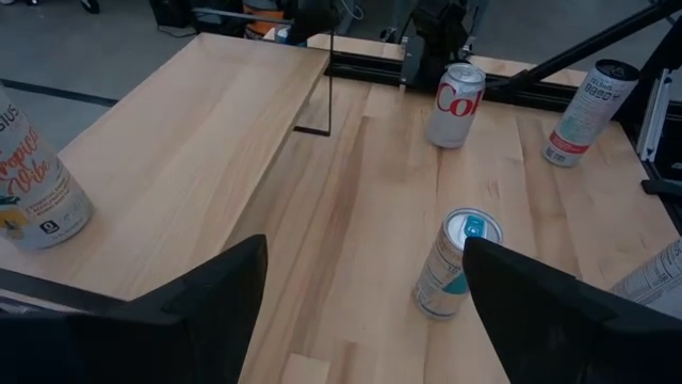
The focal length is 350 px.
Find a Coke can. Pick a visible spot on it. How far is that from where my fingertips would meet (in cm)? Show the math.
Where the fingertips would meet: pixel (375, 255), depth ≈ 11.0 cm
Coke can: pixel (463, 80), depth ≈ 48.7 cm
Forward = object depth - fingertip depth = 48.7 - 11.0 = 37.7 cm
Right of the fingertips ≈ 16.0 cm
Down from the fingertips ≈ -18.2 cm
Total distance = √(forward² + right² + down²) = √(37.7² + 16.0² + (-18.2)²) = 44.8 cm
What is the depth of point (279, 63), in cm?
44.9
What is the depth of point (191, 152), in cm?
33.0
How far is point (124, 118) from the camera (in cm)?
36.0
